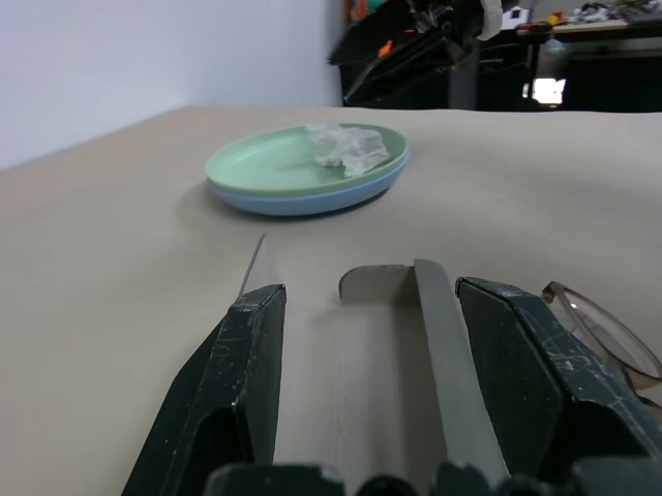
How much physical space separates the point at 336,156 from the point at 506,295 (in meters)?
0.321

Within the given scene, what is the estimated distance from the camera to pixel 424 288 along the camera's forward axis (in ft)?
0.654

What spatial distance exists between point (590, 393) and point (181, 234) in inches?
12.56

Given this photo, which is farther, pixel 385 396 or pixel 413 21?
pixel 413 21

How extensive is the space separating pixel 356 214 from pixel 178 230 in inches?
5.82

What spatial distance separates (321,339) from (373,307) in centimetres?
3.5

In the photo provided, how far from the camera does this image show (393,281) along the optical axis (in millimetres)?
223

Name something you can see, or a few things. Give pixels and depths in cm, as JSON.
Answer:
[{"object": "crumpled white tissue", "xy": [350, 146], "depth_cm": 38.4}]

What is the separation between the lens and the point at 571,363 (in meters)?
0.063

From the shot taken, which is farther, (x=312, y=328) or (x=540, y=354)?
(x=312, y=328)

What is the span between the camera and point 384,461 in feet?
0.495

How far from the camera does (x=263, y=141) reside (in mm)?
475

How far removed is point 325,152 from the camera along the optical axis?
1.316 ft

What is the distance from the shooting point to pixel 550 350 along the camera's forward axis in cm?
6.5

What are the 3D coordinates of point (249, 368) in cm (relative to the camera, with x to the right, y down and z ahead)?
(-1.3, 1.9, 6.5)

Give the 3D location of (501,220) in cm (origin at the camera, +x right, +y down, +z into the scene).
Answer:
(12.5, -2.2, 29.9)

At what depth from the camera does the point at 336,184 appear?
1.024 ft
